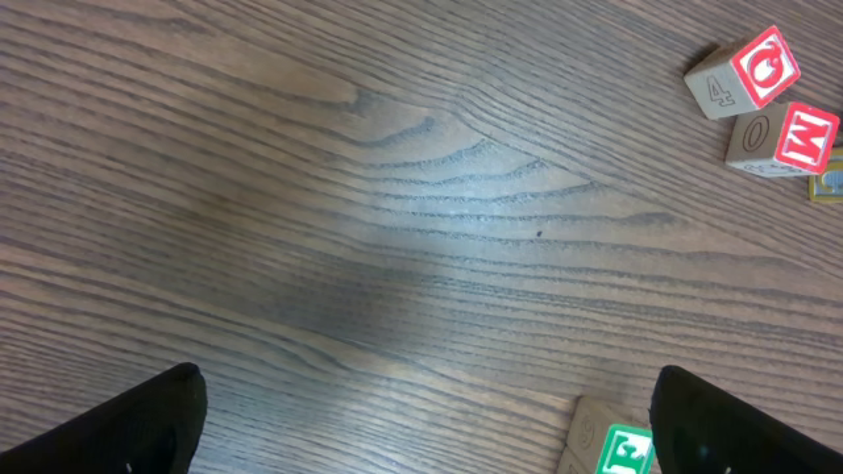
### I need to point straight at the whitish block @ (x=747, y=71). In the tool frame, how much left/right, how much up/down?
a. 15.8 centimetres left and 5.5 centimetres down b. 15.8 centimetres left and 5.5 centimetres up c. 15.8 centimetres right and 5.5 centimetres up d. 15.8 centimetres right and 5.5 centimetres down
c.

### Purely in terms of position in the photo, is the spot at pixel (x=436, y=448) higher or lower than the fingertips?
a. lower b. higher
a.

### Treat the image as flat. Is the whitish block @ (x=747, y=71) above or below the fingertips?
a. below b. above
b.

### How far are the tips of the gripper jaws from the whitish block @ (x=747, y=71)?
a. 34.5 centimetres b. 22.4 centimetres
b.

